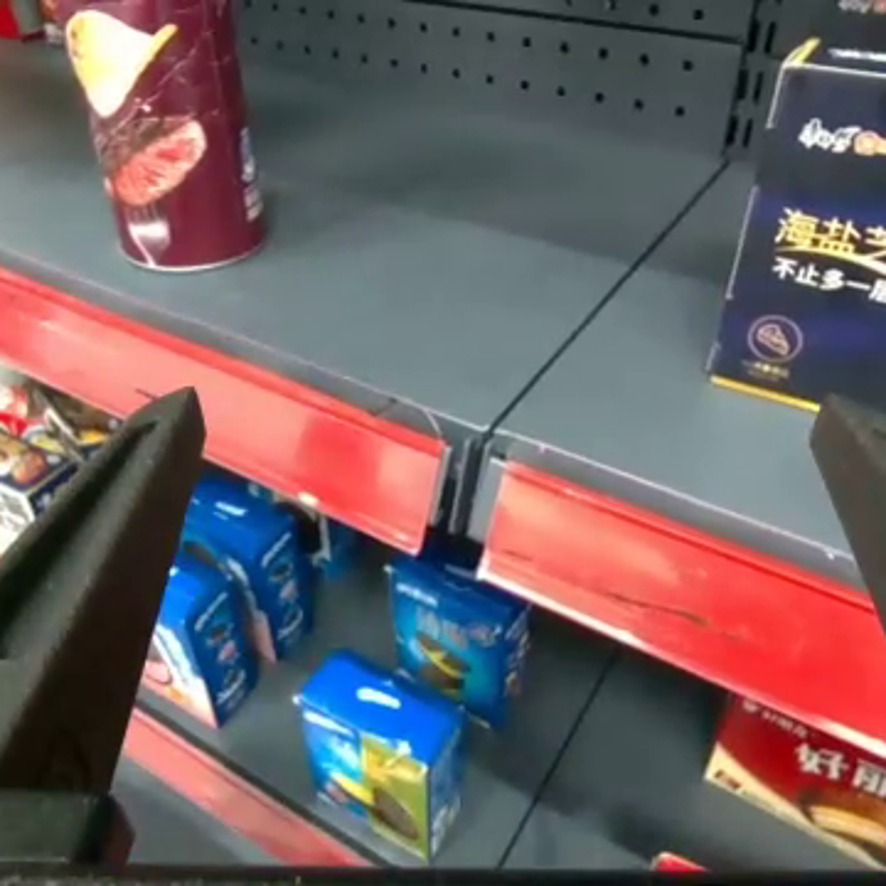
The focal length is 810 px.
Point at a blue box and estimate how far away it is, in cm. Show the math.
Location: (380, 727)
Endpoints: (301, 712), (459, 791)
Span in pixels = sqrt((459 - 301)**2 + (791 - 712)**2) = 177 px
Real span ~ 12.2 cm
Distance = focal length * real span / span in pixels = 810 * 12.2 / 177 = 55.8 cm
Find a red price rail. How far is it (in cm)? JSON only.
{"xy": [653, 520], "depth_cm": 25.3}
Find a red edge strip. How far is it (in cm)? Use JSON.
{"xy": [183, 766], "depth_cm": 65.3}
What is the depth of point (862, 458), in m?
0.110
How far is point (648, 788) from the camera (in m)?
0.604
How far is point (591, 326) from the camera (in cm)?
32.6
